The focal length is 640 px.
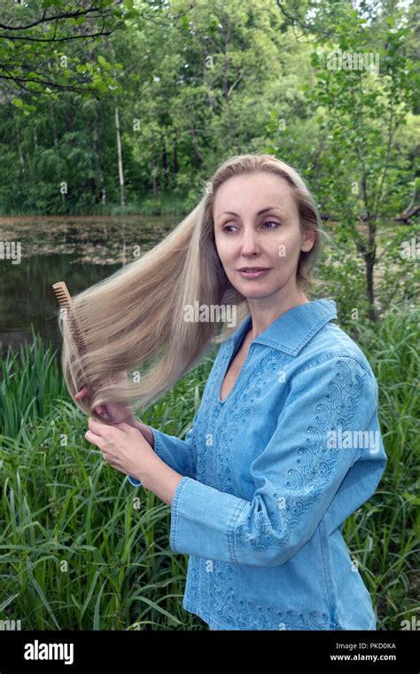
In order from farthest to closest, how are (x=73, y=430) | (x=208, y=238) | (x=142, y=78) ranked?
1. (x=142, y=78)
2. (x=73, y=430)
3. (x=208, y=238)

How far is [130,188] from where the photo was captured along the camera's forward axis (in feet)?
21.7

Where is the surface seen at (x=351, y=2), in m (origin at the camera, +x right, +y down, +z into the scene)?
(1.28, -3.03, 5.76)

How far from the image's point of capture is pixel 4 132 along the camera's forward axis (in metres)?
5.83

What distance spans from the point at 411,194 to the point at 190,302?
10.7 ft

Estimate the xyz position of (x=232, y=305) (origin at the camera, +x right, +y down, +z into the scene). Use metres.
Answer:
(0.04, -0.06, 1.26)

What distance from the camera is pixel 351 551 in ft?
7.22

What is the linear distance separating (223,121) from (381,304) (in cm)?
316

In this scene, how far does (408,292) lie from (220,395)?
3.24m

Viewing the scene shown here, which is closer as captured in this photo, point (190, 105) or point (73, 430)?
point (73, 430)

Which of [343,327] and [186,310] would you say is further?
[343,327]

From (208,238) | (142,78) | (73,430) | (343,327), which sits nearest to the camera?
(208,238)

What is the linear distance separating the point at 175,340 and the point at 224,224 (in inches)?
9.9

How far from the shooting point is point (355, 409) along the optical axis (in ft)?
3.00

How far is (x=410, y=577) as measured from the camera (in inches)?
90.4

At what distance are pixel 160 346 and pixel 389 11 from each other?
540cm

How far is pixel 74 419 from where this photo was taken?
2660 mm

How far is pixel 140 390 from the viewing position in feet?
3.72

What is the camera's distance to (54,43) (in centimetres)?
315

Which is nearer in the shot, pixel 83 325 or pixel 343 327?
pixel 83 325

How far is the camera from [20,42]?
3.03 m

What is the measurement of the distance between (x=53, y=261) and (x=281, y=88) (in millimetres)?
2954

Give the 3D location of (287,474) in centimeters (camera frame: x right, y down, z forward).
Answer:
(11, 19, 89)
